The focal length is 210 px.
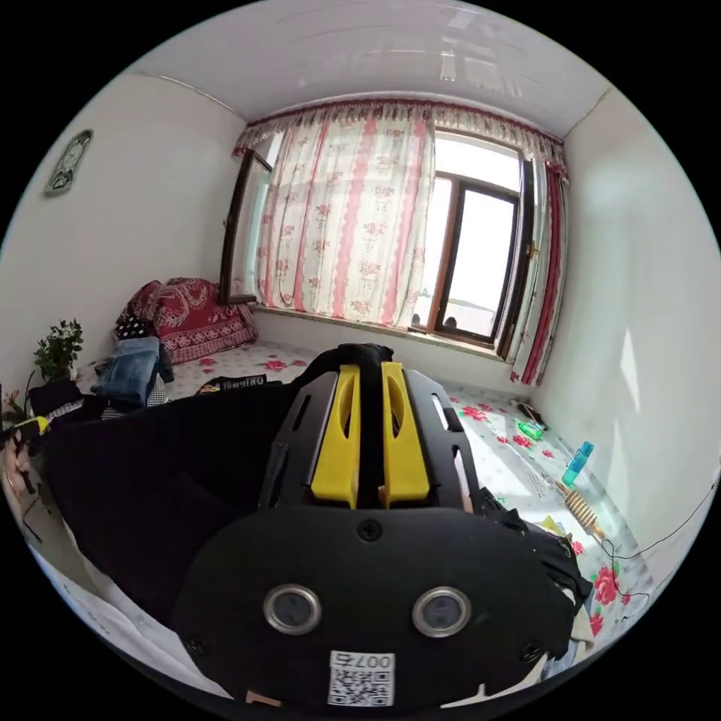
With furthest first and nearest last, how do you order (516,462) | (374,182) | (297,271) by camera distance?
1. (297,271)
2. (374,182)
3. (516,462)

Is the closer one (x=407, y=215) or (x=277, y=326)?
(x=407, y=215)

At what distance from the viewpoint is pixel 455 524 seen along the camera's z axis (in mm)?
43

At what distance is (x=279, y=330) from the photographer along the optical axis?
187.5cm

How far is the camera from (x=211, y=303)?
1444 millimetres

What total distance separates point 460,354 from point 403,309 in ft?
1.895

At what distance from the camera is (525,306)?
4.054ft

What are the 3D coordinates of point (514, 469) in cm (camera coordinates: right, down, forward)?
(76.3, 51.4, 80.7)

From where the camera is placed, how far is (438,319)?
1743 millimetres

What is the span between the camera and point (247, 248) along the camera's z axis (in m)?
1.661

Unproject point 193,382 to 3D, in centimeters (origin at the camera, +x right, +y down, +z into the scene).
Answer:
(-104.1, 10.4, 105.2)

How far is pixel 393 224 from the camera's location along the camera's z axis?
4.511 ft

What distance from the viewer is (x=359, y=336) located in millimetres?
1689

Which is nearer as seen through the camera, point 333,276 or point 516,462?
point 516,462

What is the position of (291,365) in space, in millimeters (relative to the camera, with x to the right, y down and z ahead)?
(-542, -3, 1573)

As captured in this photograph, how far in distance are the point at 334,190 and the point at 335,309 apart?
3.312 ft

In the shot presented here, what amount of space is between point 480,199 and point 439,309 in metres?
1.072

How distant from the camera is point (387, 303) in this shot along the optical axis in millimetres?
1621

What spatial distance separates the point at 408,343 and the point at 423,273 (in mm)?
570

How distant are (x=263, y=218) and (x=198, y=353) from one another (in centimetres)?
136.6

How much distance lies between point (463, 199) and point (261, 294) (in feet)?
6.666

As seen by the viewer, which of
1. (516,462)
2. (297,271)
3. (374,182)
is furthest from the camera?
(297,271)
